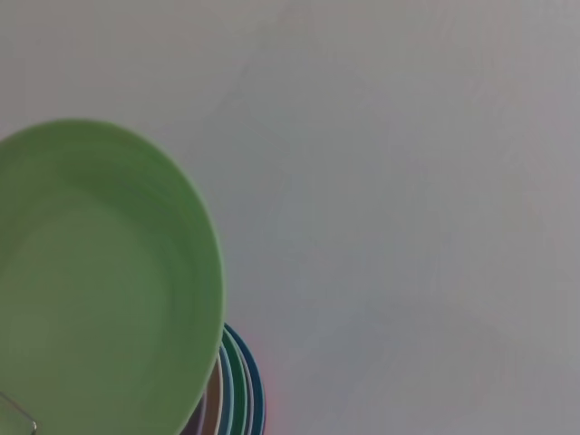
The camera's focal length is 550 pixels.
(1) In this picture, how far from the camera is the surface at (521, 18)?
Solution: 60.5 cm.
(2) How far does the surface at (521, 18) sit from the surface at (265, 315)?
Solution: The distance is about 42.4 cm.
(3) What distance is the surface at (265, 317) from the camera at?
Solution: It's 54.7 cm away.
